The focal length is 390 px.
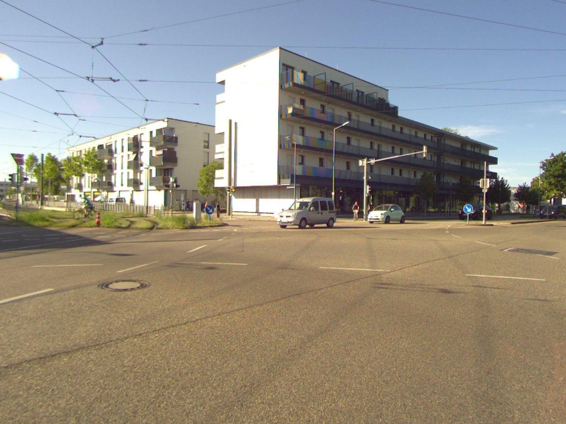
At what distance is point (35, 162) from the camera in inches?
2892

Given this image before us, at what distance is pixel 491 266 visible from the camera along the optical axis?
884 centimetres

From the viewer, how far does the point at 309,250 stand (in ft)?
33.9

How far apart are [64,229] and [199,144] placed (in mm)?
44439

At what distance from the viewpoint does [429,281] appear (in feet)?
23.5

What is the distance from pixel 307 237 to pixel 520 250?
6.33 meters

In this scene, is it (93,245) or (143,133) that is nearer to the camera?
(93,245)

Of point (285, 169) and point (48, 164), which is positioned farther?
point (48, 164)

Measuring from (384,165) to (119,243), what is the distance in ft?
150

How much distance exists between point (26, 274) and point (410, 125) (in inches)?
2277

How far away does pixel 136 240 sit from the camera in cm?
1350

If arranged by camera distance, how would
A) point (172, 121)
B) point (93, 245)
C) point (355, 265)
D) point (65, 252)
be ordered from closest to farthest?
point (355, 265) < point (65, 252) < point (93, 245) < point (172, 121)

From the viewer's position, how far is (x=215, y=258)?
8581mm

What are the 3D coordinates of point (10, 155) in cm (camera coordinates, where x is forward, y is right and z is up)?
(2604, -1854, 372)

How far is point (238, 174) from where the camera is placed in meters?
43.1

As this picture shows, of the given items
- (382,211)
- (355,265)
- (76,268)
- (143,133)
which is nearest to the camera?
(76,268)

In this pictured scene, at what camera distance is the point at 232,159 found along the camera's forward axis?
44.0 meters

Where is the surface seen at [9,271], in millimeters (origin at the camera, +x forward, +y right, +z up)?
(7244, -5149, -1073)

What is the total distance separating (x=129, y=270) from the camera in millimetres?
7208

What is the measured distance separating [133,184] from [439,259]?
61909 mm

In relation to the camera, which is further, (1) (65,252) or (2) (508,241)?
(2) (508,241)

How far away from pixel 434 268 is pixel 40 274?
776 cm

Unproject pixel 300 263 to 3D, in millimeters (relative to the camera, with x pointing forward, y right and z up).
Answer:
(8486, 374, -1069)
